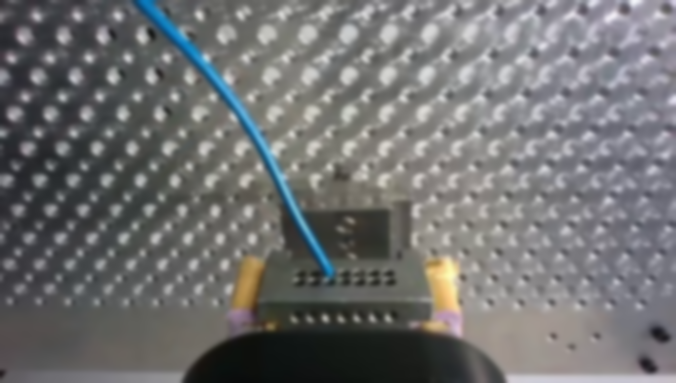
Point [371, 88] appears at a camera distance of twenty-seven centimetres.
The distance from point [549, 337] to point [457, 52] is twenty-three centimetres.
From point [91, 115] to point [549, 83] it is twenty-six centimetres.
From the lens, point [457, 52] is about twenty-six centimetres away.
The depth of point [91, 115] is twenty-eight centimetres.
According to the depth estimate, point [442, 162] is thirty centimetres from the camera.
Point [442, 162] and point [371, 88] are six centimetres apart.
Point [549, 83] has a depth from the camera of twenty-seven centimetres.
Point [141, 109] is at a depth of twenty-eight centimetres.
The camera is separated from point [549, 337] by thirty-seven centimetres.
